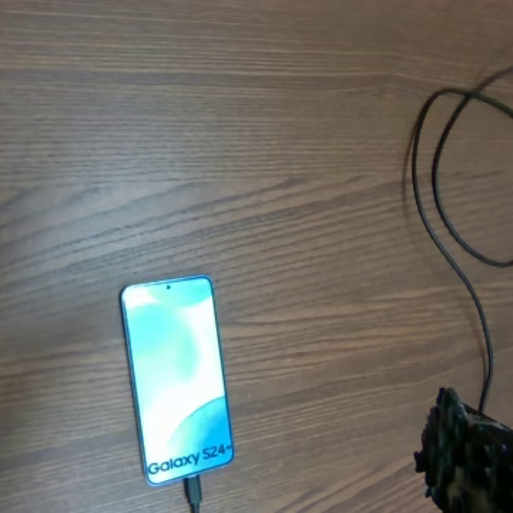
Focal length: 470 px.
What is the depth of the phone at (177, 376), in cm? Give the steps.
Actual size ≈ 15.6 cm
Edge pixels: (165, 281), (191, 475)
Size in the image = sqrt((191 - 165)^2 + (475 - 281)^2) = 196 px
Distance = focal length * actual size / size in the image = 470 * 15.6 / 196 = 37.4 cm
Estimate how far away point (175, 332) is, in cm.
37.0
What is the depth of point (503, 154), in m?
0.523
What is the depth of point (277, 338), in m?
0.412
